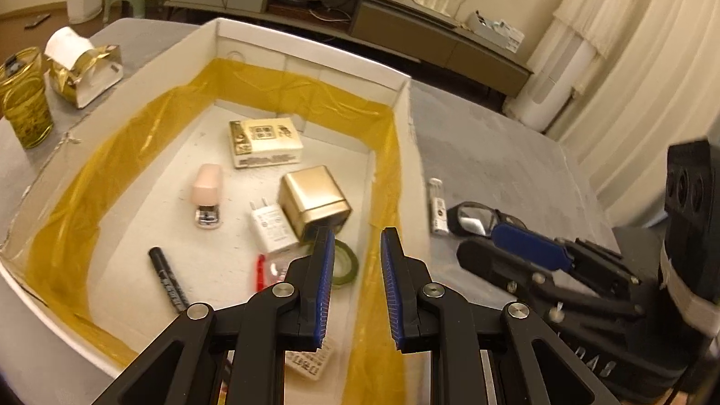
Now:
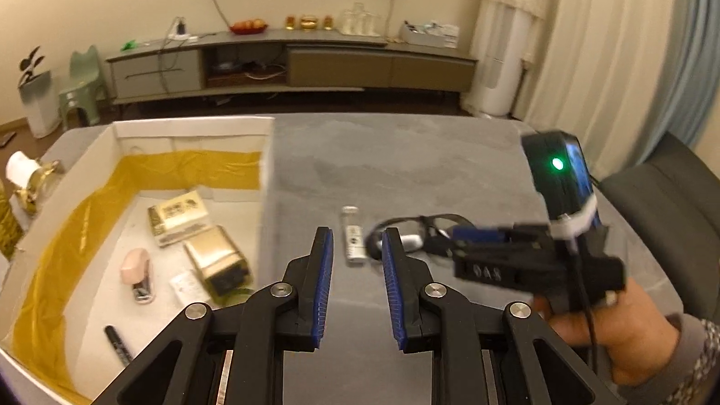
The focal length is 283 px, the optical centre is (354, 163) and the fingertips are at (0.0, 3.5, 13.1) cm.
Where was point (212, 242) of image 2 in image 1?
[318, 182]
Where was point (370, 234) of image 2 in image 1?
[453, 211]
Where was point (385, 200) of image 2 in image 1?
[462, 182]
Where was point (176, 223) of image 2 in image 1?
[265, 148]
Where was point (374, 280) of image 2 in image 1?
[451, 255]
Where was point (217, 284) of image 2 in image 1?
[311, 229]
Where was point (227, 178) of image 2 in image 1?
[330, 116]
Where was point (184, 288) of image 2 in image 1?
[268, 223]
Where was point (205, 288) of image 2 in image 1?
[294, 230]
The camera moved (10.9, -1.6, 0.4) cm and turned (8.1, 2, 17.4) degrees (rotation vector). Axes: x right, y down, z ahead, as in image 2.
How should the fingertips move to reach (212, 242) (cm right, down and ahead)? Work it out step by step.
Match in image 1: (318, 182)
Lens distortion: too large to triangulate
Depth ≈ 23.5 cm
Right of the camera ≈ -13.4 cm
Down from the camera ≈ 7.5 cm
From the fingertips = (right, down, depth) - fingertips = (-13.4, 7.5, 23.5) - (0.0, 3.5, 13.1) = (-13.4, 4.0, 10.4) cm
Would closing now pinch that exact spot? no
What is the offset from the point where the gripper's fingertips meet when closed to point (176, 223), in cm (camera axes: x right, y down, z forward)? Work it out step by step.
Match in image 1: (265, 148)
Lens distortion: too large to triangulate
Depth ≈ 27.0 cm
Right of the camera ≈ -20.2 cm
Down from the camera ≈ 6.9 cm
From the fingertips = (right, down, depth) - fingertips = (-20.2, 6.9, 27.0) - (0.0, 3.5, 13.1) = (-20.2, 3.4, 13.9) cm
Would closing now pinch that exact spot? no
